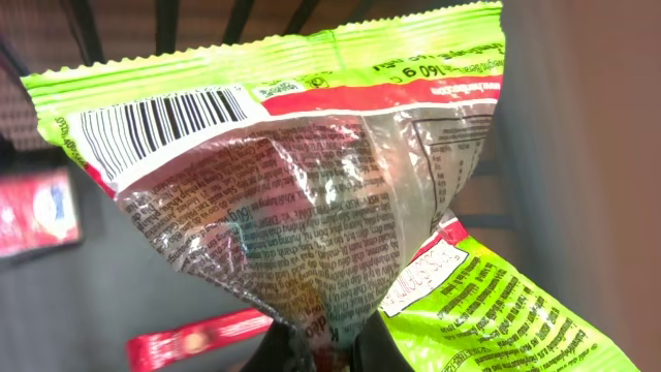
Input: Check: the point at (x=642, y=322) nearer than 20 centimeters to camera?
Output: no
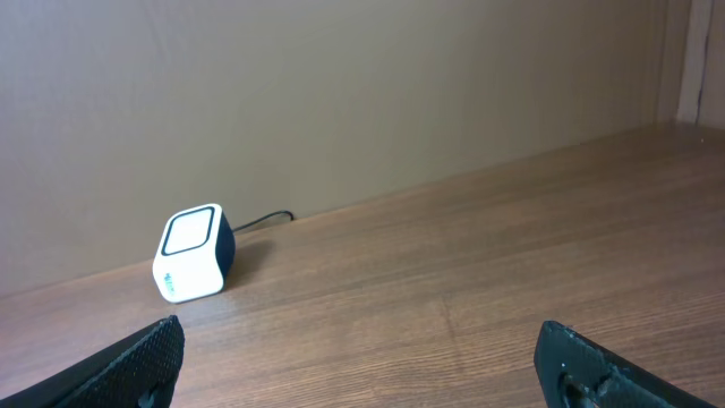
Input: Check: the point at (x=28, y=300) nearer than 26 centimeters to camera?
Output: no
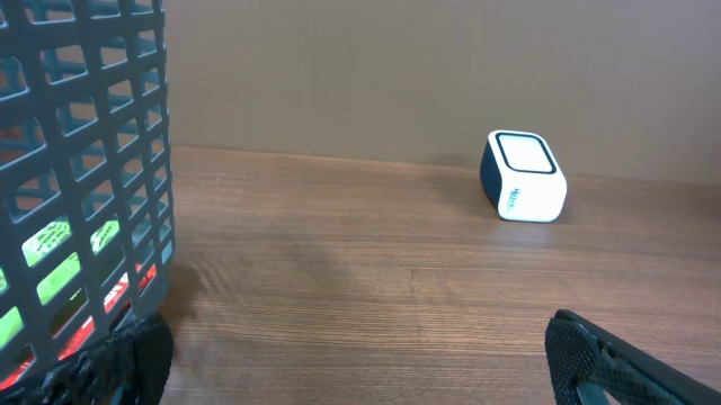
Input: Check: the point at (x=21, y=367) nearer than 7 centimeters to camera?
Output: no
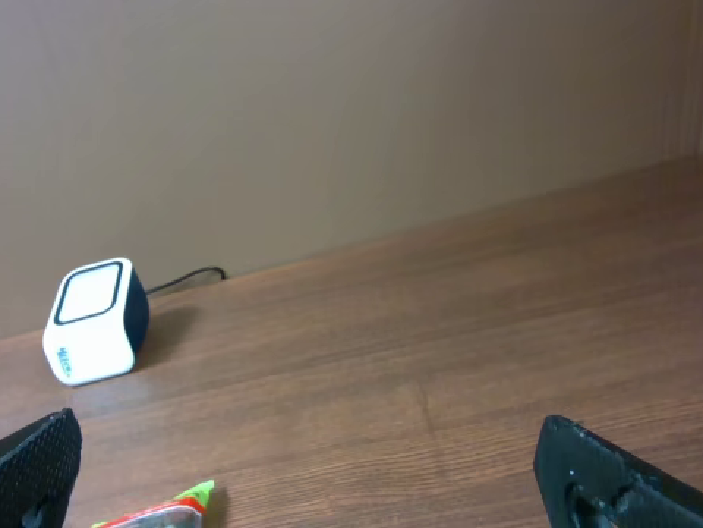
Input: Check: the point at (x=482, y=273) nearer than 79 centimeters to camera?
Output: yes
